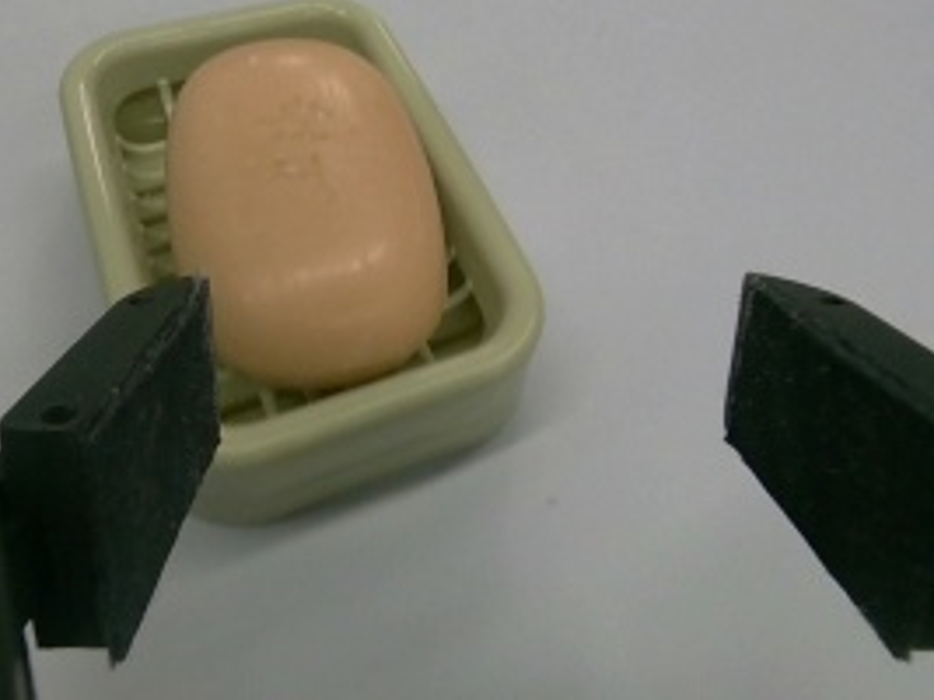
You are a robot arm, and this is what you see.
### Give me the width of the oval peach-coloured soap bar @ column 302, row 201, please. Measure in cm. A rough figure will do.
About 5 centimetres.

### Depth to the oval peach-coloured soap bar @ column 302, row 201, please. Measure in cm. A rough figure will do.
About 15 centimetres.

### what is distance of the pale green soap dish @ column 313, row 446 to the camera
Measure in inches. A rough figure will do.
About 6 inches.

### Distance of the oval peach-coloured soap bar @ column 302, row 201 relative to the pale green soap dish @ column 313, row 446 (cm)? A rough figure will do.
About 5 centimetres.

